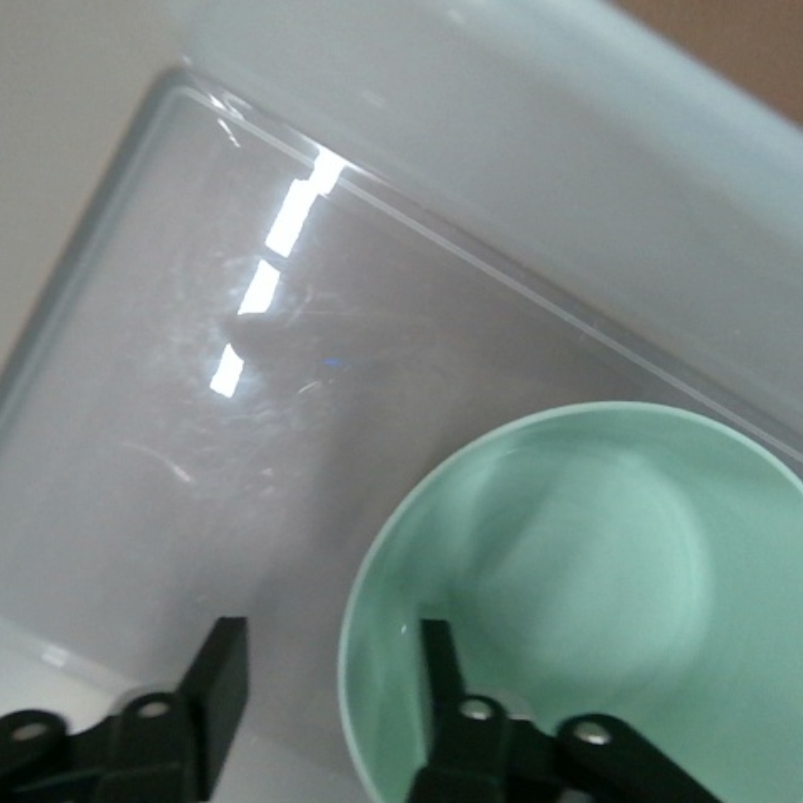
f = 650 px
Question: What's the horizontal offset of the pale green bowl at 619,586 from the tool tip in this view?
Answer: right: 0.082 meters

